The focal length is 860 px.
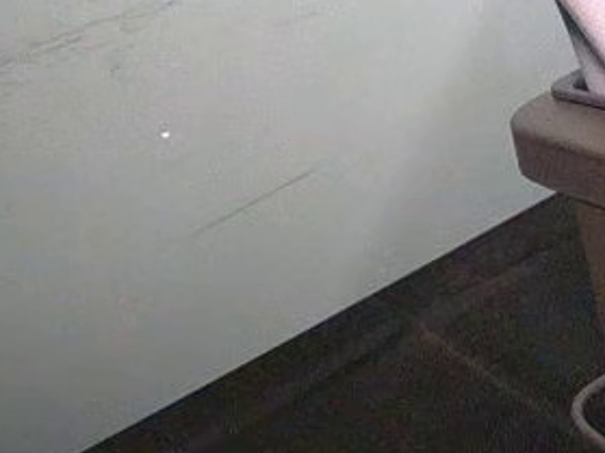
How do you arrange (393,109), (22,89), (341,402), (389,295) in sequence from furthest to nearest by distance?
(393,109) > (22,89) > (389,295) > (341,402)

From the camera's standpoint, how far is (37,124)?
644mm

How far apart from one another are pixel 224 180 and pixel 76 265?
0.143 meters

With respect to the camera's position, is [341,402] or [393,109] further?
[393,109]

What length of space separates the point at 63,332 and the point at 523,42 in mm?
491

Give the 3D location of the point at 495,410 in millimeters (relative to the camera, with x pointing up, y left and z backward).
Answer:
(-74, -76, -352)

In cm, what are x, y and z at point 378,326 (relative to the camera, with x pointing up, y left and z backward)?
(-4.9, -3.6, -42.4)

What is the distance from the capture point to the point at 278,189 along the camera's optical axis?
2.469 ft

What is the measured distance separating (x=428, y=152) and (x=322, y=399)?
0.455 metres

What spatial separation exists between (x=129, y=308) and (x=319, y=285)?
7.17 inches

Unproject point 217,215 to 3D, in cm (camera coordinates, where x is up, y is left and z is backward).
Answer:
(0.9, 7.4, -73.4)

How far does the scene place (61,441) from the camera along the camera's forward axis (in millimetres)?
727

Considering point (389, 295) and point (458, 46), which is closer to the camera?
point (389, 295)

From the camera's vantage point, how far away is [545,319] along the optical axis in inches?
15.67

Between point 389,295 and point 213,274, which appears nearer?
point 389,295

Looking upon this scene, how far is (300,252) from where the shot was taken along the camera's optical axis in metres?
0.780

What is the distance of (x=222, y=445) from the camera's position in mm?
387

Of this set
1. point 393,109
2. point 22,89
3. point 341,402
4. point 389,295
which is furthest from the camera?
point 393,109

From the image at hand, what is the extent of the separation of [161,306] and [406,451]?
42.0 centimetres

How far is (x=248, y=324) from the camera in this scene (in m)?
0.778

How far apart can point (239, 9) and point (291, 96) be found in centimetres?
8.7

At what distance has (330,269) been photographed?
800mm

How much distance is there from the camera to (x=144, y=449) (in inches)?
15.78
